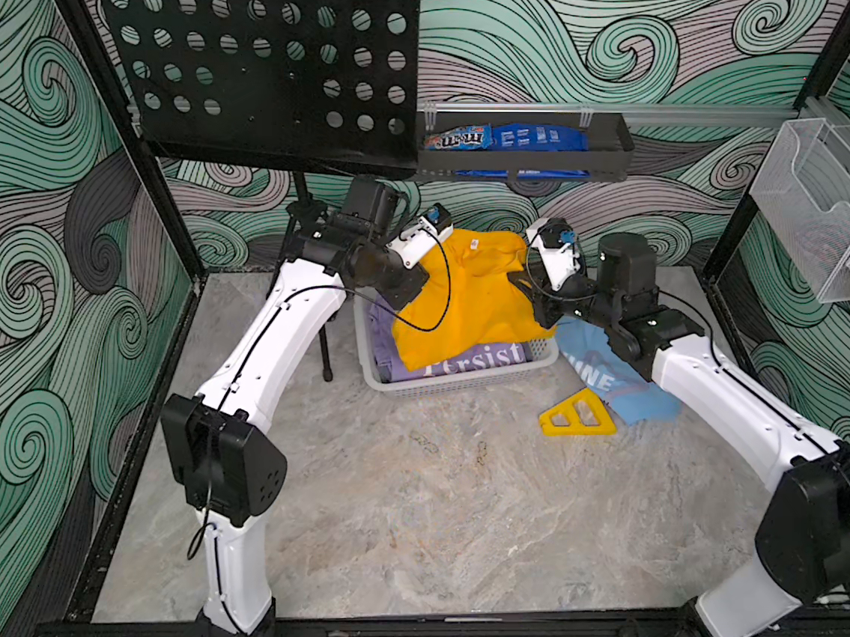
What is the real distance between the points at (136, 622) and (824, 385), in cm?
115.9
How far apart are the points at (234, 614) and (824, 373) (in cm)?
98.5
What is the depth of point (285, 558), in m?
0.838
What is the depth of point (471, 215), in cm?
118.0
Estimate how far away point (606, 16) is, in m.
0.873
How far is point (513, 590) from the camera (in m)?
0.809
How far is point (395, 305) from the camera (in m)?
0.756
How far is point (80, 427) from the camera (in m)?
0.874
